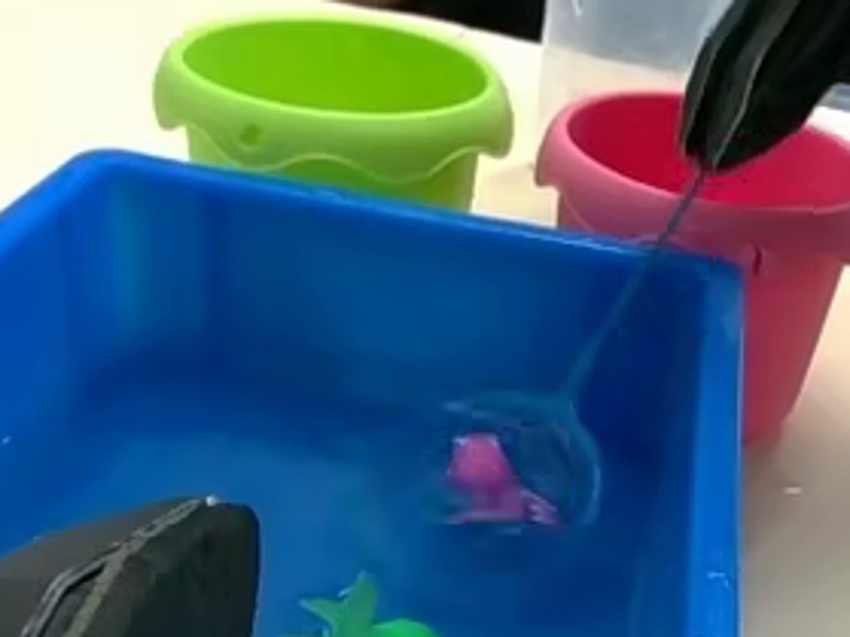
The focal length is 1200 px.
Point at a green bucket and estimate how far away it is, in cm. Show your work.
Pixel: (418, 126)
Edge pixels: (158, 67), (509, 131)
Size in pixels = sqrt((509 - 158)^2 + (131 - 67)^2) = 357 px
Actual size ≈ 11.3 cm
Distance from the camera = focal length * actual size / size in pixels = 1200 * 11.3 / 357 = 38.0 cm
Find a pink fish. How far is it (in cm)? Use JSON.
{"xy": [485, 483], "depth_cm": 33.6}
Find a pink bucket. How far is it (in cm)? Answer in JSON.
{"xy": [796, 214], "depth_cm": 34.2}
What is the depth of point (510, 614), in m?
0.31
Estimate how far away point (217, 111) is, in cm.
36.6
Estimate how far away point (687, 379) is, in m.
0.32
